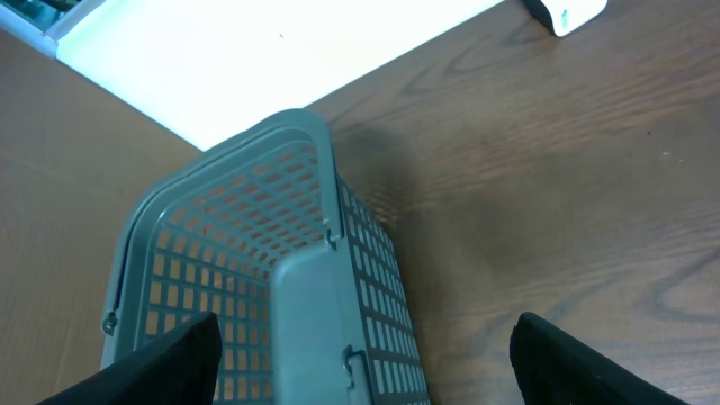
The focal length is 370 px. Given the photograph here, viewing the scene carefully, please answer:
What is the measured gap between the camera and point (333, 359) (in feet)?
1.74

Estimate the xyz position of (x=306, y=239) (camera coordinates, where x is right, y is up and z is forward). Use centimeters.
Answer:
(-9.0, -5.8, 58.8)

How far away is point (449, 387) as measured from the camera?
0.47 meters

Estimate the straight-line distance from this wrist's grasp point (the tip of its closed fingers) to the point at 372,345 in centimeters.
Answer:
22.1

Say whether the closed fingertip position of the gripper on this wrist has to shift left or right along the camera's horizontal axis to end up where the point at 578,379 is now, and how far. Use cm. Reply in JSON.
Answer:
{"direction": "right", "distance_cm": 4.0}

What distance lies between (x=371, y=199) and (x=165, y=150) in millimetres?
468

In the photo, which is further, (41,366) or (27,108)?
(27,108)

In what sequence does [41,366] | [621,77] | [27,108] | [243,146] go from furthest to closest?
1. [27,108]
2. [621,77]
3. [41,366]
4. [243,146]

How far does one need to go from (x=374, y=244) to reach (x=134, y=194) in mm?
503

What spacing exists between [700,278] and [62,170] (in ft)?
2.91

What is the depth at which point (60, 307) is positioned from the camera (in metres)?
0.51

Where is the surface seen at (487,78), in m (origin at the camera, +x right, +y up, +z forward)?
(0.213, 0.213, 0.622)

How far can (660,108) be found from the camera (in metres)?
0.48

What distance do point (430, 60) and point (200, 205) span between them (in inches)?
19.33

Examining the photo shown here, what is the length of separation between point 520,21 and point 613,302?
0.48 m

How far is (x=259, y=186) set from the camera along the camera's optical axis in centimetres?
46.2

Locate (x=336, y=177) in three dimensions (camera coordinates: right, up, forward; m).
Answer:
(-0.023, 0.023, 0.327)

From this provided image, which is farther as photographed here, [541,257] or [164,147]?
[164,147]

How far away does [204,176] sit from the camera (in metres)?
0.43

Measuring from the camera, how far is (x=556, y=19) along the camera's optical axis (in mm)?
556

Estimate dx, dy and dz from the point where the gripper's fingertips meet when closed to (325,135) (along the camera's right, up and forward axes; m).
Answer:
(-0.034, 0.098, 0.252)

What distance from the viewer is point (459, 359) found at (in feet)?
1.57

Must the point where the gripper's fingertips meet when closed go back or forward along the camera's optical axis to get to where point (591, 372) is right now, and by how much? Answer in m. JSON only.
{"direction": "back", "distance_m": 0.032}

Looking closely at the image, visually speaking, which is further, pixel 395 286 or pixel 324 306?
pixel 324 306

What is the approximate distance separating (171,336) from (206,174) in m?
0.39

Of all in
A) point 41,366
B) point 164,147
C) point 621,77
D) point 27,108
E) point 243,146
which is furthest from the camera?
point 164,147

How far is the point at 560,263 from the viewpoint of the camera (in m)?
0.47
